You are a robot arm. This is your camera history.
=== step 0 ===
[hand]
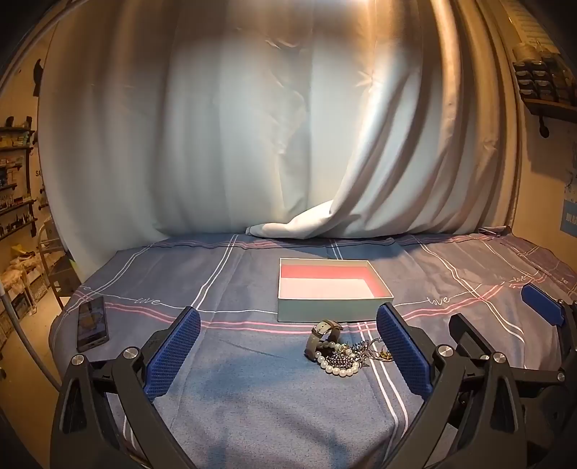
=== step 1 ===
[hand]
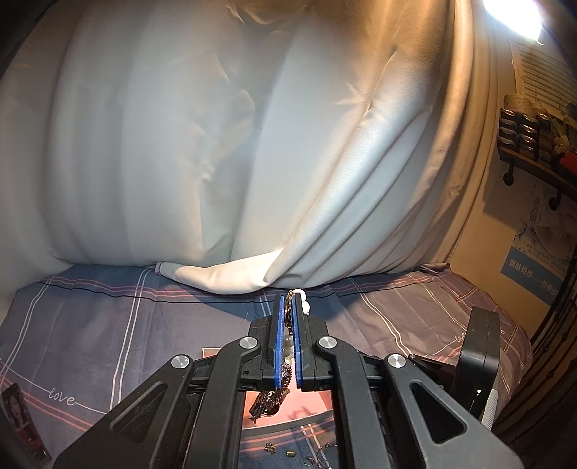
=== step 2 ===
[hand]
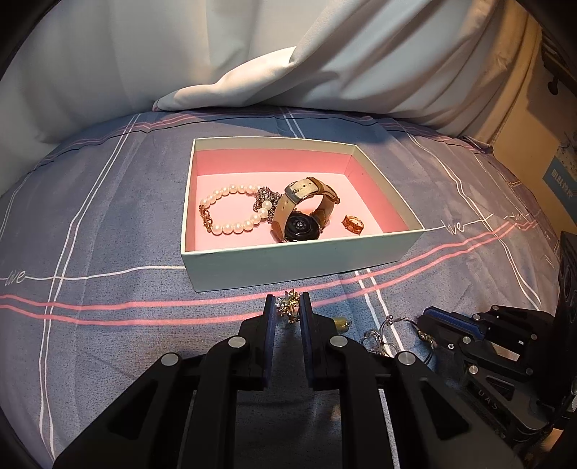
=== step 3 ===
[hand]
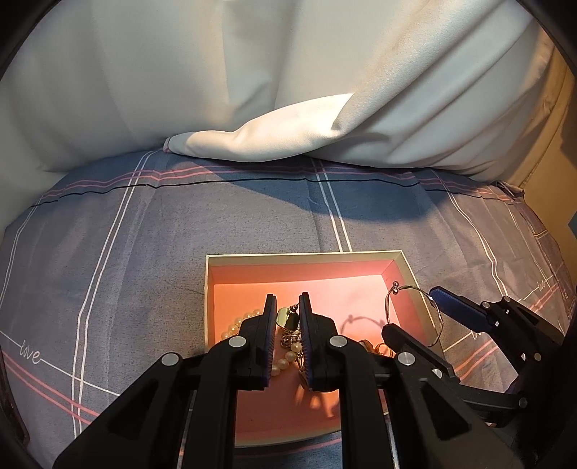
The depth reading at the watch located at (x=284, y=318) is 0.124 metres.
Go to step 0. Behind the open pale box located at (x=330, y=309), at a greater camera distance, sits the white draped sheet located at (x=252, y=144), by 0.190 metres.
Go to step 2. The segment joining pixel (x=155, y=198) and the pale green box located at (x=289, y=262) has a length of 0.168 metres.
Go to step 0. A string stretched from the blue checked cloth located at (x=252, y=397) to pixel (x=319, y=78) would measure 0.634 metres.
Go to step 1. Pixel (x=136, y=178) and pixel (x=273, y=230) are 0.284 metres apart.
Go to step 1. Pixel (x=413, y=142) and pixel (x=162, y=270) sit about 0.623 metres from each other.
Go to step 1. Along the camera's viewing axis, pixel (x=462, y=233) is 0.906 metres out.
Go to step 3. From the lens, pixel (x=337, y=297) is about 0.228 metres away.
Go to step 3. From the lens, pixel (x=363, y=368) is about 0.063 metres away.
